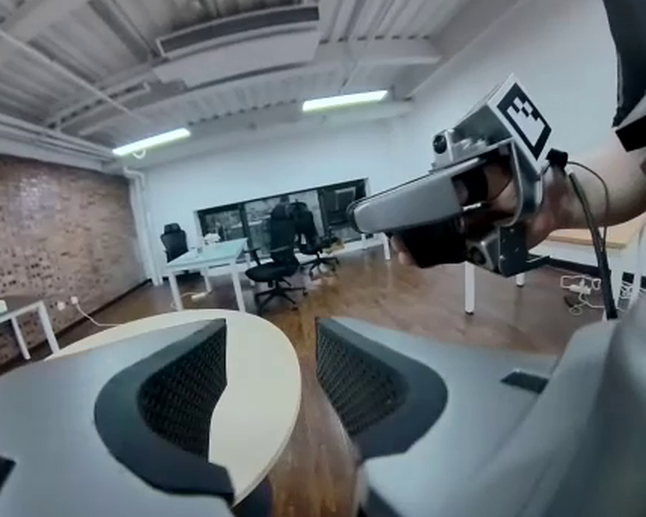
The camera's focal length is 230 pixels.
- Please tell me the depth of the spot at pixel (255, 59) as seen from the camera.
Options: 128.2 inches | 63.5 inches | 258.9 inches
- 63.5 inches
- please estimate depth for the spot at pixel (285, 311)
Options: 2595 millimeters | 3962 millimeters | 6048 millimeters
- 2595 millimeters
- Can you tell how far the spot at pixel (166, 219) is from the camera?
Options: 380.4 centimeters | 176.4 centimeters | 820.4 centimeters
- 380.4 centimeters
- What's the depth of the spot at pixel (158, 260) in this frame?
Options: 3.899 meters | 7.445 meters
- 3.899 meters
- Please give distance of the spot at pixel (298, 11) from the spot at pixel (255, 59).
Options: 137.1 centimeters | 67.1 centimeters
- 67.1 centimeters
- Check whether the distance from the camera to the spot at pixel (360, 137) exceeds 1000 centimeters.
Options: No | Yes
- No
